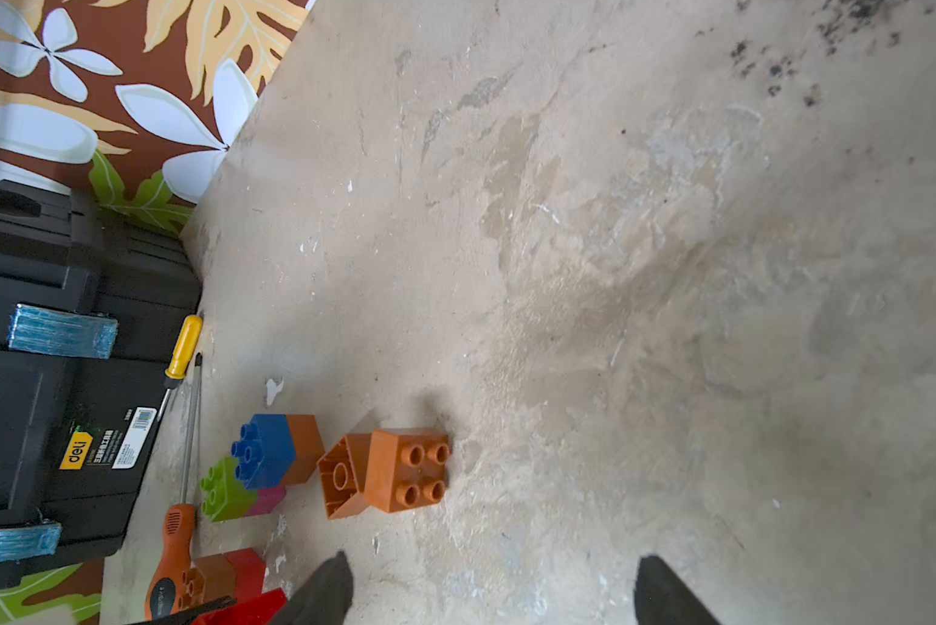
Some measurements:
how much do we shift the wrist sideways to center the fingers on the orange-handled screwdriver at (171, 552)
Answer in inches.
Left 11.6 in.

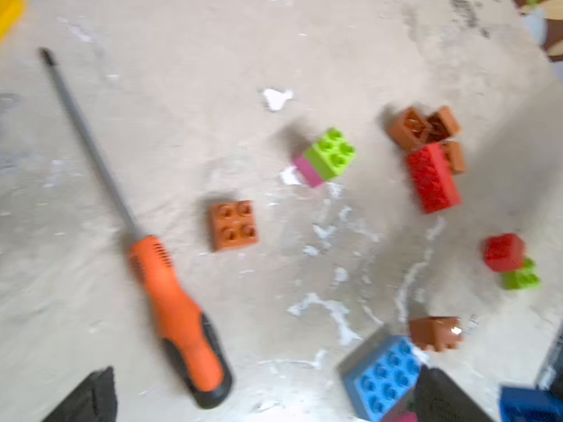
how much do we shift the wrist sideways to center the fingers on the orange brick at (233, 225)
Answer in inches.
Left 1.1 in.

